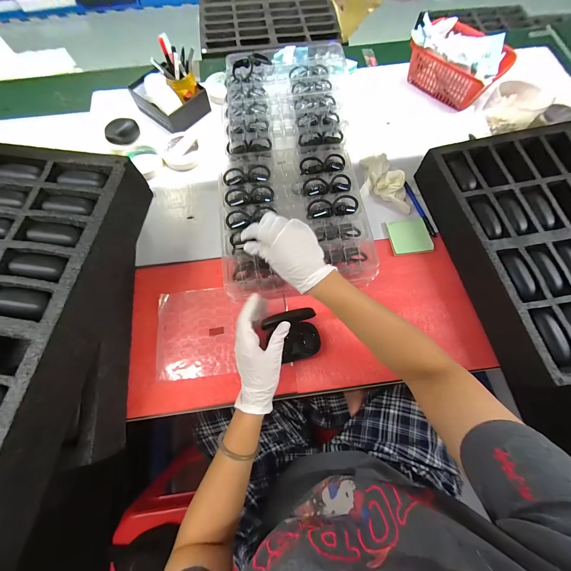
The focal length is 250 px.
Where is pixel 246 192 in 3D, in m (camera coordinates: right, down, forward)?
(-0.071, -0.171, 0.465)

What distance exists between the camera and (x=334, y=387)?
0.412 m

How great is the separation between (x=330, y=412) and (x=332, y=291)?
0.369m

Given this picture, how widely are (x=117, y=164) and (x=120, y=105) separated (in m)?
0.410

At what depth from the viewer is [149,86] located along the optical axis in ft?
1.976

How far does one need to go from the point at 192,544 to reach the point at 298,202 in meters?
0.513

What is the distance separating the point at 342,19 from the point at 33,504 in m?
0.589

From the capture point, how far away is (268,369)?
1.212 ft

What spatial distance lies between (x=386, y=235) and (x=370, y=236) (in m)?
0.111

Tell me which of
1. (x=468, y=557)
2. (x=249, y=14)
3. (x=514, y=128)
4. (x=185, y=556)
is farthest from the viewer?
(x=249, y=14)

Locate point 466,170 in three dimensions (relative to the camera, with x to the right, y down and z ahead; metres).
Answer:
(0.341, -0.216, 0.480)

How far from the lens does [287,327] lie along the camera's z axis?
0.379 metres

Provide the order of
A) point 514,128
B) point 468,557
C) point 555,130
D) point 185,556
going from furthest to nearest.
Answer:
point 514,128, point 555,130, point 185,556, point 468,557

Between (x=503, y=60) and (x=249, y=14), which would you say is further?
(x=249, y=14)

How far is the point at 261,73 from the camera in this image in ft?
1.823

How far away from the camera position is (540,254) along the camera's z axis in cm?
42.2

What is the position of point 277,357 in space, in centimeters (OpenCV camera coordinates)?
(-1.1, 10.7, 37.8)

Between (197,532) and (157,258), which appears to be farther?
(157,258)

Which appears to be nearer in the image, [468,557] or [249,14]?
[468,557]

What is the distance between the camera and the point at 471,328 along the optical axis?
447mm

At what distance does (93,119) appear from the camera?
627 mm

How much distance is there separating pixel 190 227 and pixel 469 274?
0.541 metres

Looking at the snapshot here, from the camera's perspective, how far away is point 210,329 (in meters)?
0.447
